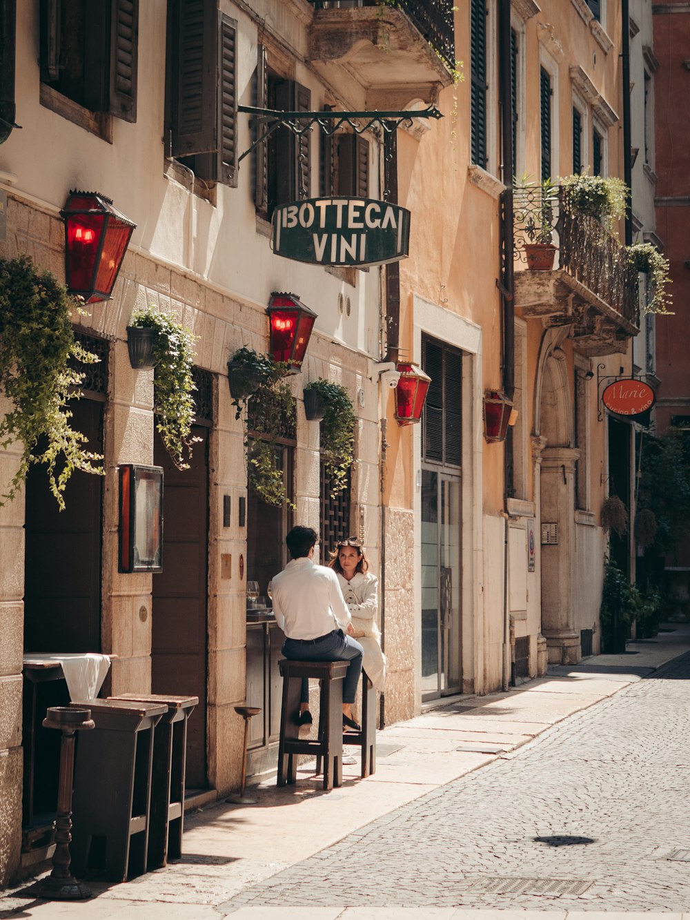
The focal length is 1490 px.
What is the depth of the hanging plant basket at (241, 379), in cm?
1037.5
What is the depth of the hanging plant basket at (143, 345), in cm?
872.7
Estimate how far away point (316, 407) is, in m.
11.945
